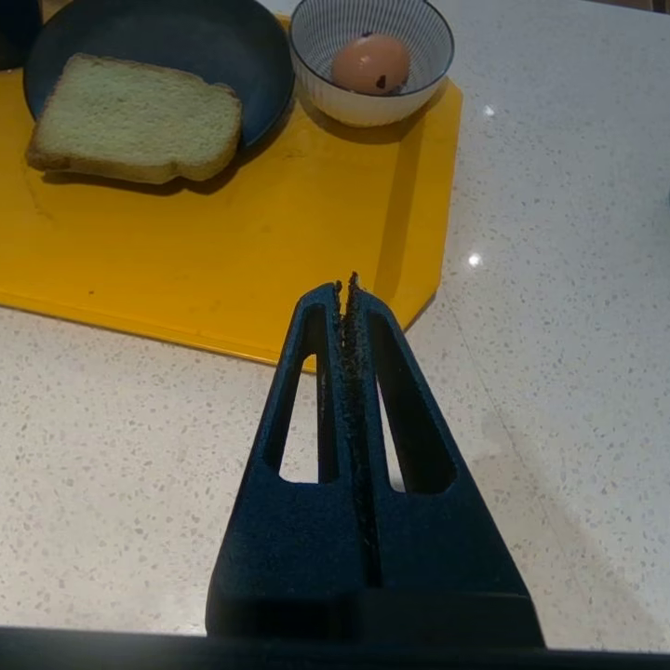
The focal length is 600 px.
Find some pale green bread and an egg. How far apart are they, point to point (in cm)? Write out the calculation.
Pale green bread: pixel (137, 124), depth: about 40.6 cm
Egg: pixel (368, 71), depth: about 42.6 cm
Gap in the image plane: about 16.8 cm
Depth gap = 42.6 - 40.6 = 2.0 cm
Straight-line distance = sqrt(gap in the image plane^2 + depth gap^2) = sqrt(16.8^2 + 2.0^2) = 16.9 cm
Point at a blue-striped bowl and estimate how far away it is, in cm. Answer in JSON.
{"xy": [328, 29], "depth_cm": 43.5}
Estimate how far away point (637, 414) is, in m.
0.369
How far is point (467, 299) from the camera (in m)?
0.396
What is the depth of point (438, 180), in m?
0.396
